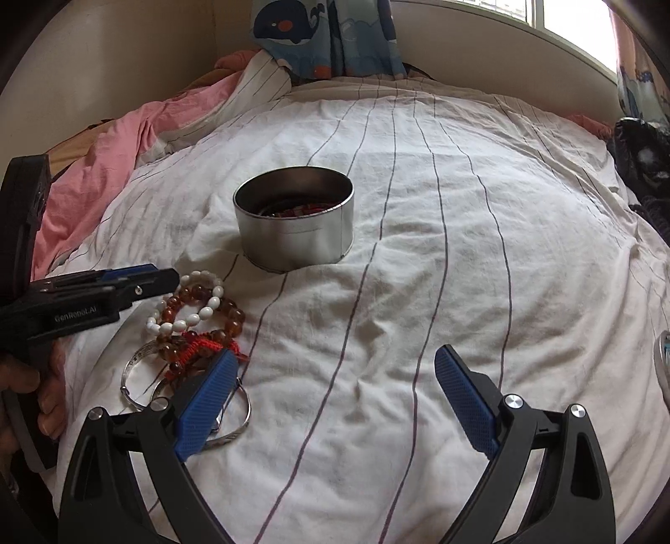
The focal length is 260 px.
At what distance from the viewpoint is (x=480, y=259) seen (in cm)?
17.3

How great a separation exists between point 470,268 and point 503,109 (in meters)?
0.715

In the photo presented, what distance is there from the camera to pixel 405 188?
255 mm

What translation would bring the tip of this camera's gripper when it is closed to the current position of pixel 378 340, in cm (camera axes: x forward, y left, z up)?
(1.8, -2.3, 0.2)

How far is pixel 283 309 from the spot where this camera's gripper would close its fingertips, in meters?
0.050

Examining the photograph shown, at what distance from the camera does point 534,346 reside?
0.422ft

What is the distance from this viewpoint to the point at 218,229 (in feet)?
0.688

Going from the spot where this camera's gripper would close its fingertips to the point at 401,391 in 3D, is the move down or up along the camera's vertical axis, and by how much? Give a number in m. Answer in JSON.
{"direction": "down", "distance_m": 0.022}

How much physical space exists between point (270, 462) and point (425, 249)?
168 mm

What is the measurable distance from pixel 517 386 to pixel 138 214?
1.347 ft

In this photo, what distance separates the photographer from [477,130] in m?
0.446

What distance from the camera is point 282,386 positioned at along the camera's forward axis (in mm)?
132

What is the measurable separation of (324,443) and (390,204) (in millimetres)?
207

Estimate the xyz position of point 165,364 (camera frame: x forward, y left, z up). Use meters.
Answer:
(0.130, 0.107, -0.052)

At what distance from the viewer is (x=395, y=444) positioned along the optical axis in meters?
0.103

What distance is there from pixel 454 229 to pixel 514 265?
5.7cm

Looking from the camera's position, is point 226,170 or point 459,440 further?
point 226,170

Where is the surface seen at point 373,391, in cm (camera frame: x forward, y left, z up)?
(12.6, -1.9, -5.8)

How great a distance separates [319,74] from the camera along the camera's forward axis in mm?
667

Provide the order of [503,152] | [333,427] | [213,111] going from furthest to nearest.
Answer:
[213,111] → [503,152] → [333,427]

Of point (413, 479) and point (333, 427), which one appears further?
point (333, 427)

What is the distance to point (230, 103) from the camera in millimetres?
495

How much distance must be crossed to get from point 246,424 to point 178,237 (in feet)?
0.616

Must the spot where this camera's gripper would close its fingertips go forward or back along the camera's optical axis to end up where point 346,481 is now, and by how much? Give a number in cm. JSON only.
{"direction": "back", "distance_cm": 3.9}

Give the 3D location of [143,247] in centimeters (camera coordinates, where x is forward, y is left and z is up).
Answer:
(21.4, 20.3, 3.6)

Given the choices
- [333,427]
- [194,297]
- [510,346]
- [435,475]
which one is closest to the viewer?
[435,475]
